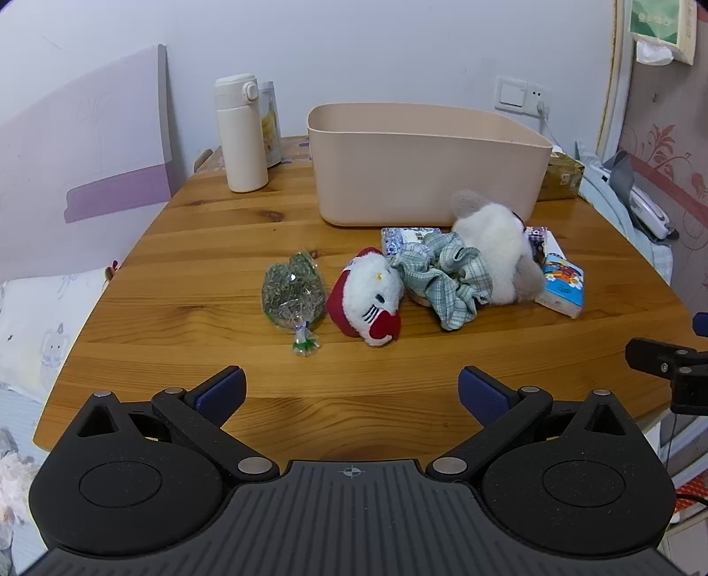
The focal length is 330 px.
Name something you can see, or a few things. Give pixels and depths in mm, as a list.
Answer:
- green herb sachet (292, 293): 262 mm
- blue tissue pack (562, 284): 272 mm
- fluffy white plush (496, 253): 260 mm
- checked scrunchie (447, 275): 256 mm
- white thermos (241, 133): 411 mm
- beige bin (425, 173): 321 mm

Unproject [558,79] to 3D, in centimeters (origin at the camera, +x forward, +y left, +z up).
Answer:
(61.7, -54.7, 55.9)

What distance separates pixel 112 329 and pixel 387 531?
0.326 m

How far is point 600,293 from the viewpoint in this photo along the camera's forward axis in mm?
295

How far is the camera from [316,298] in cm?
26.4

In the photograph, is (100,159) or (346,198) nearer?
(346,198)

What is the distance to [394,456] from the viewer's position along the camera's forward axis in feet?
0.605

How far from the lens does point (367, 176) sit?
1.066ft

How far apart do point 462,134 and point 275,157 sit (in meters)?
0.328

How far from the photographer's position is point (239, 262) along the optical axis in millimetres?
339

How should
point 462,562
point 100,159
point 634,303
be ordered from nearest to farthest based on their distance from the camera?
point 462,562 → point 634,303 → point 100,159

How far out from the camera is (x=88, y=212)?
641 millimetres

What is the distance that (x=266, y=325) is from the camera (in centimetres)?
26.9

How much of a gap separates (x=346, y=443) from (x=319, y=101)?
0.710 metres

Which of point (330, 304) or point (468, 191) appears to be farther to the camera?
point (468, 191)

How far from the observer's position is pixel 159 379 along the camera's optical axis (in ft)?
0.733

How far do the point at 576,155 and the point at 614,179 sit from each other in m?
0.286

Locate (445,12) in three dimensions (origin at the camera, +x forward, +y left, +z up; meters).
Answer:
(0.525, -0.209, 0.625)
